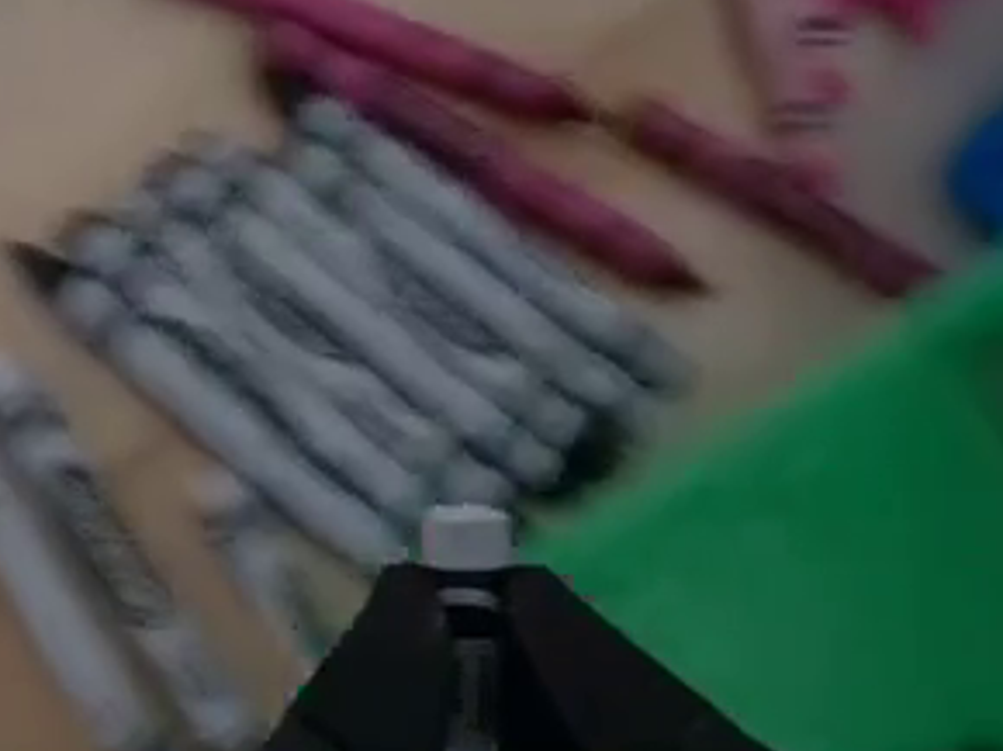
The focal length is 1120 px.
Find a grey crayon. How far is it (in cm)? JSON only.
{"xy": [32, 434], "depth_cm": 17.4}
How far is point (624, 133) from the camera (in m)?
0.210
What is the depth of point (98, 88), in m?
0.190
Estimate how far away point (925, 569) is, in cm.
20.2
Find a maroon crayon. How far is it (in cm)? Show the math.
Position in the image: (302, 60)
Edge pixels: (264, 33), (690, 290)
Size in the image = sqrt((690 - 264)^2 + (290 - 33)^2) = 498 px
True size ≈ 8.8 cm
Depth = focal length * true size / size in the image = 1120 * 8.8 / 498 = 19.8 cm
